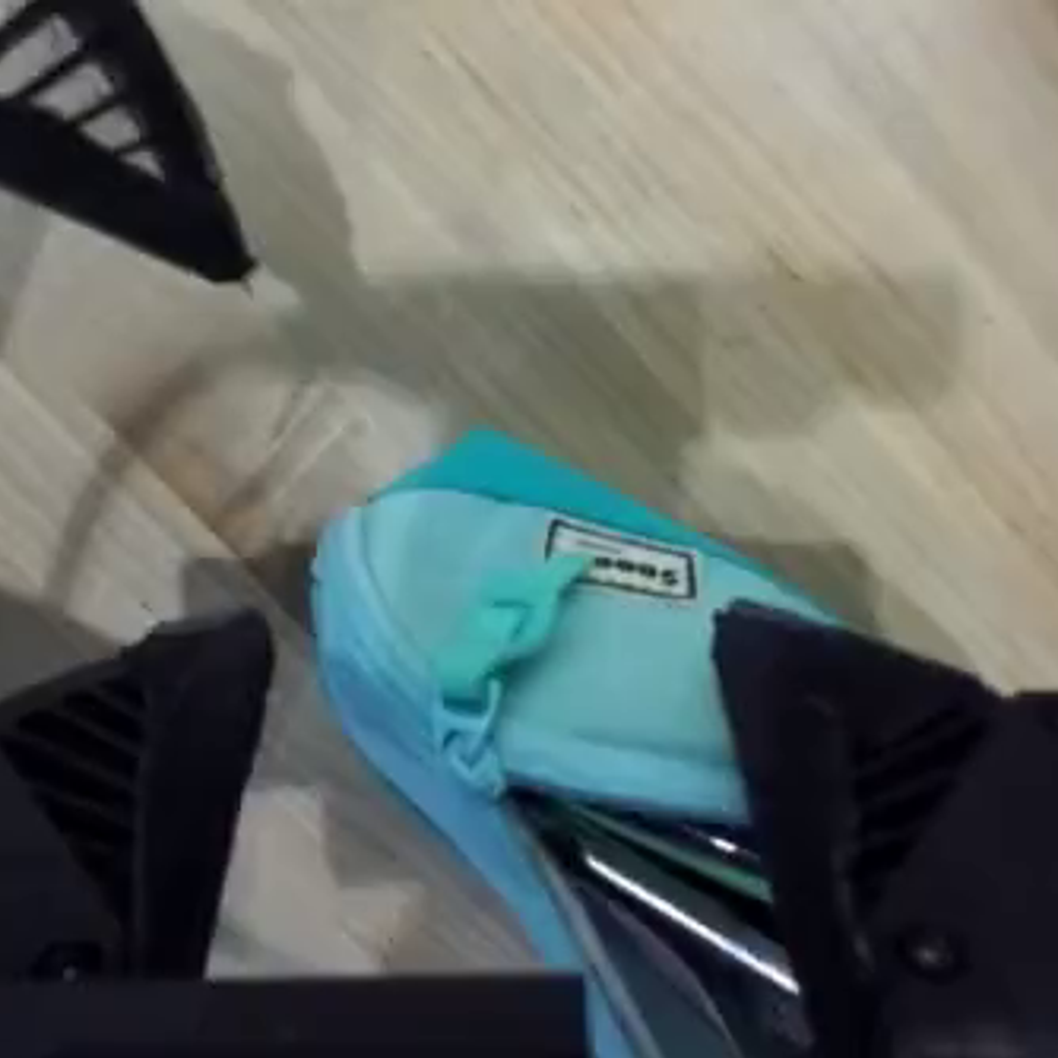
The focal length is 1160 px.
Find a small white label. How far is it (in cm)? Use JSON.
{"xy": [647, 568], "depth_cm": 24.0}
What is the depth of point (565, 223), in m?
0.27
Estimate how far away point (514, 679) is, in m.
0.20
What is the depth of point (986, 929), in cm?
11.1
